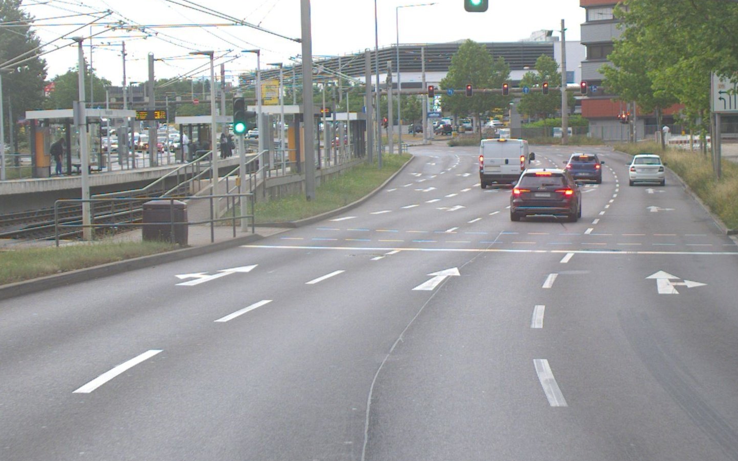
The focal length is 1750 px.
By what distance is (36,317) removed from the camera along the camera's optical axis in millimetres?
18706

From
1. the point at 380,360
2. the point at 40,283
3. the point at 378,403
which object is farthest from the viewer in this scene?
the point at 40,283

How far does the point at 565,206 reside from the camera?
150 ft

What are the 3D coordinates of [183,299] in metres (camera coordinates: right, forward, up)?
(-2.24, 21.07, -0.83)

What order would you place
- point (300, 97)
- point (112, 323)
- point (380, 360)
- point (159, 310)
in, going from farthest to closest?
point (300, 97) > point (159, 310) > point (112, 323) > point (380, 360)

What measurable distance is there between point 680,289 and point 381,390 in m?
11.8

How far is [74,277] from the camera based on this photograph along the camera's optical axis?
23020 millimetres

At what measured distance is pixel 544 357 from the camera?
15137 millimetres

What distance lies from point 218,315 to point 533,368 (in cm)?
557

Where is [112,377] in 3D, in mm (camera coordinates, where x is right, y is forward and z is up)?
(-1940, 13259, -1106)

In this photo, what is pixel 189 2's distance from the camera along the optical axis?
56307mm

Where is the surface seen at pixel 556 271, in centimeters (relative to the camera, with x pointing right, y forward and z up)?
(296, 2766, -64)

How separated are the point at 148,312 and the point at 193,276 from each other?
554cm

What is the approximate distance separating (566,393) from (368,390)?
1.43 meters

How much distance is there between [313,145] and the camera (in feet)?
222

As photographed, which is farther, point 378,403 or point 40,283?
point 40,283

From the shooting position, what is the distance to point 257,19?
187ft

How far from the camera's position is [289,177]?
5856cm

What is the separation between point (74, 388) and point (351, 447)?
334 cm

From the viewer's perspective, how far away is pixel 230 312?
19.5 m

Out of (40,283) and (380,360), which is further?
(40,283)

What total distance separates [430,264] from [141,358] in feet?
47.6
